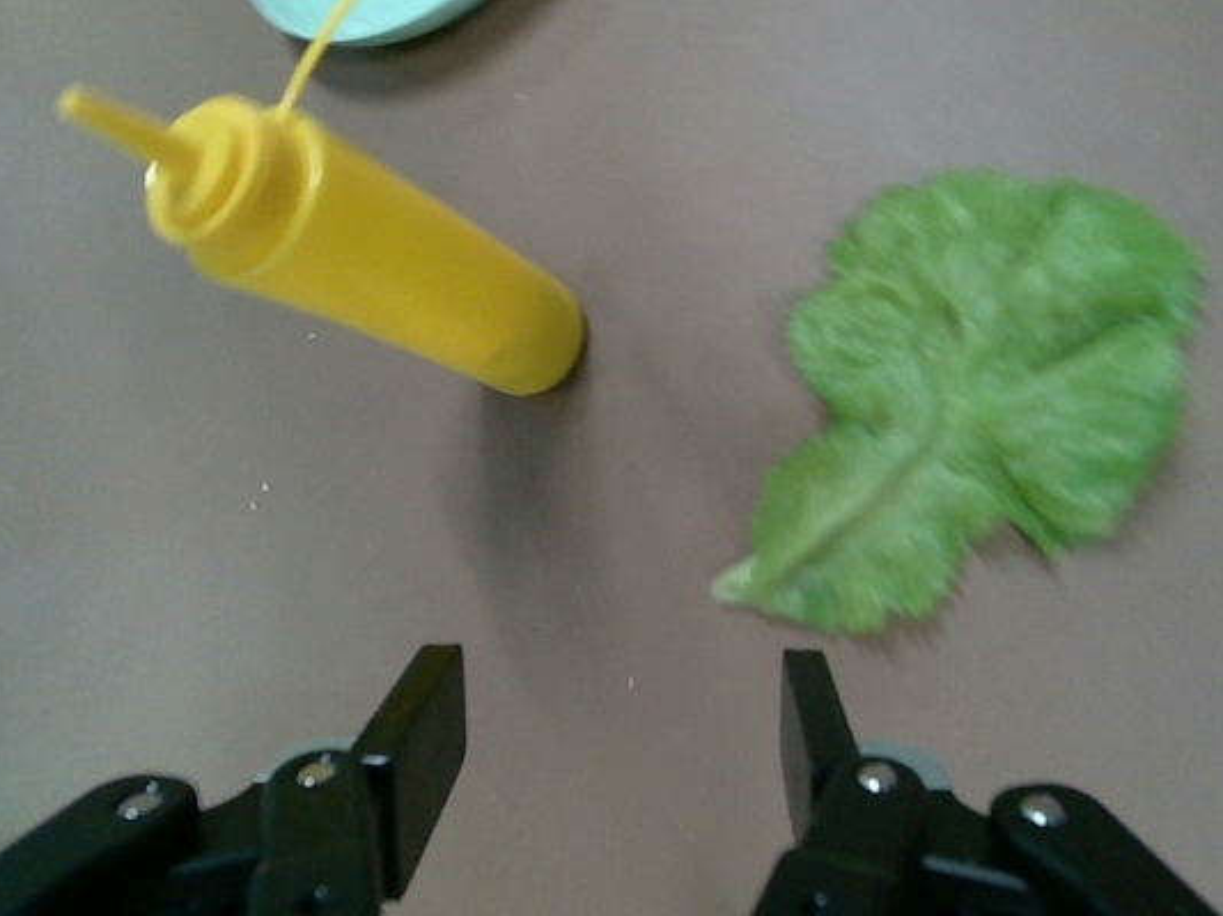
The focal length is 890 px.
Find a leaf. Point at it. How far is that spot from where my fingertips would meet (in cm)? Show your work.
Where the fingertips would meet: at (626, 692), depth ≈ 16.4 cm
Leaf: at (978, 391), depth ≈ 26.6 cm
Ahead = object depth − fingertip depth = 26.6 − 16.4 = 10.2 cm
Right of the fingertips ≈ 9.9 cm
Down from the fingertips ≈ -5.3 cm
Total distance = √(ahead² + right² + down²) = √(10.2² + 9.9² + (-5.3)²) = 15.2 cm
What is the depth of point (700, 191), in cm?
33.3
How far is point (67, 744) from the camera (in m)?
0.386
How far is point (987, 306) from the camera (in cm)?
27.2
